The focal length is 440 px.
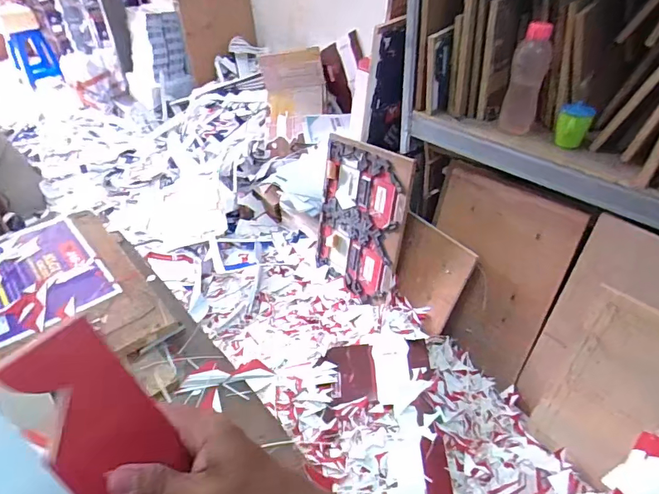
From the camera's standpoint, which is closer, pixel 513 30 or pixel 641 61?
pixel 641 61

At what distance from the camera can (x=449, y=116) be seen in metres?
1.334

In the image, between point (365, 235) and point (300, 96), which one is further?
point (300, 96)

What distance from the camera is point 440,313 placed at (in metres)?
1.452

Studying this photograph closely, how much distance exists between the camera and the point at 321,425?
131.1 cm

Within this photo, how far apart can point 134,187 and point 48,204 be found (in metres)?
0.429

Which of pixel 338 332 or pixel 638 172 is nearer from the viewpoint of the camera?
pixel 638 172

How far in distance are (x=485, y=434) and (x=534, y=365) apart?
251 millimetres

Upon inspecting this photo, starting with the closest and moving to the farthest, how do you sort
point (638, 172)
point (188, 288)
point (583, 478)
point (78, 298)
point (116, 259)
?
point (78, 298), point (116, 259), point (638, 172), point (583, 478), point (188, 288)

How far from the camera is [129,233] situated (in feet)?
7.090

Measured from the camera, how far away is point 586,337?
113.3 cm

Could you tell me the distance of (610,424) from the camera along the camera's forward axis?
1.107m

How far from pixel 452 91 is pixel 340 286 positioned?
0.836 meters

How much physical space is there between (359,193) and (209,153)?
1.218 m

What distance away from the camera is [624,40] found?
1.153 meters

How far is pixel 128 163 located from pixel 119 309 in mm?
2205

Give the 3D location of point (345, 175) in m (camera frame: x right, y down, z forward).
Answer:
(0.061, -0.273, 1.669)

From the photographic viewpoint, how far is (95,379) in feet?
0.928

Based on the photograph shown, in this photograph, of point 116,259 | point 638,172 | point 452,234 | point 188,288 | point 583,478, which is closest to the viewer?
point 116,259

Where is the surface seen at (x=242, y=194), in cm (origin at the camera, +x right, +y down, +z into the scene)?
(-45.1, -27.4, 227.9)

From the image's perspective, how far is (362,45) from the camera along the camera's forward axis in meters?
2.320

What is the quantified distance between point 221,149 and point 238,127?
15.6 centimetres

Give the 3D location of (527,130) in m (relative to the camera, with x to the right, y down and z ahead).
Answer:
(0.556, -0.328, 1.229)
